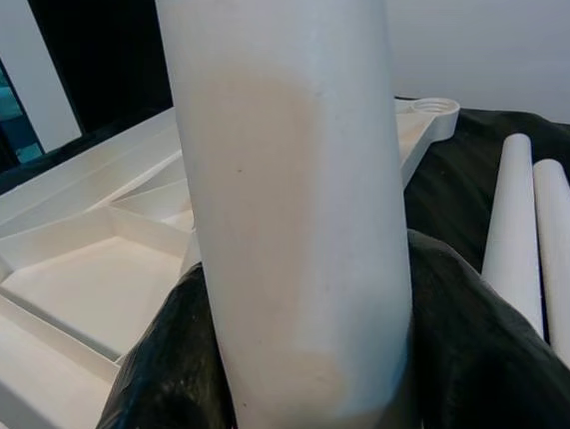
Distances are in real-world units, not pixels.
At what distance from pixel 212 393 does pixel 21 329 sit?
0.802ft

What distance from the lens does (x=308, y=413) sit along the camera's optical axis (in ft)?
0.199

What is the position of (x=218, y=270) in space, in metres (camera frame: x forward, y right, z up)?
(0.063, -0.011, -0.009)

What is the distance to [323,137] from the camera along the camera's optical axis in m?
0.056

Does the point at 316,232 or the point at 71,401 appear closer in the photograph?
the point at 316,232

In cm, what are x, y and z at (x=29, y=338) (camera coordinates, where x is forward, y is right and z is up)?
(24.0, -15.5, -7.5)

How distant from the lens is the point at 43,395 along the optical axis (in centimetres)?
20.8

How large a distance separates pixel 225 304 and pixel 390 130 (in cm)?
3.7

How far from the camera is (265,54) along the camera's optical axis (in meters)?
0.055

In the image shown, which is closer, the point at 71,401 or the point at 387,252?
the point at 387,252

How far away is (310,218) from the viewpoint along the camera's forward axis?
57mm

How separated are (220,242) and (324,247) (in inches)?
0.63

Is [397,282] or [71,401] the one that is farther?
[71,401]

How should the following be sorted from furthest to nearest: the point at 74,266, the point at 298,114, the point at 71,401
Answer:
the point at 74,266 > the point at 71,401 > the point at 298,114

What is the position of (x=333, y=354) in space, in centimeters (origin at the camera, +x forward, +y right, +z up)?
(5.9, 0.7, -2.0)

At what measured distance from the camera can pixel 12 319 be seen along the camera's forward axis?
0.250m

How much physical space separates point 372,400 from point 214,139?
45mm

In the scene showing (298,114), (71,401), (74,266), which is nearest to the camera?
(298,114)

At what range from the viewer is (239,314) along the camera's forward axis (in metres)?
0.061

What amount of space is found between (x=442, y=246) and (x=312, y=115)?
0.035 meters

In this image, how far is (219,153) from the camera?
0.192ft

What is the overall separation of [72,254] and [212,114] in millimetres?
322

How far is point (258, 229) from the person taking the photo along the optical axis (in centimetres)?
5.7
